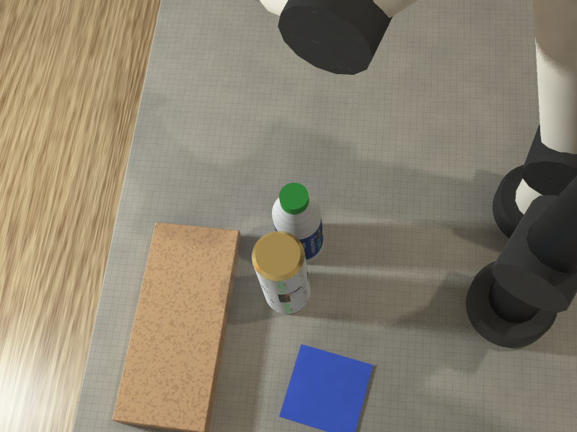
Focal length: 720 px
Tell me the distance from the camera to the can at x=282, y=271.
70.8 centimetres
Range to the box at x=179, y=328?
80.6 centimetres
What depth does the camera see the spot at x=77, y=217 at?
157.8 centimetres
